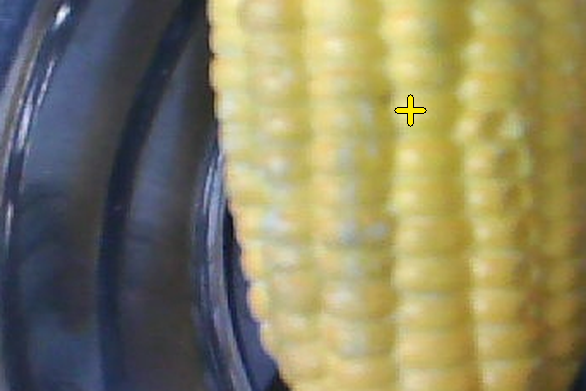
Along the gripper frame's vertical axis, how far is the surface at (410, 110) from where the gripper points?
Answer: 4.9 cm up
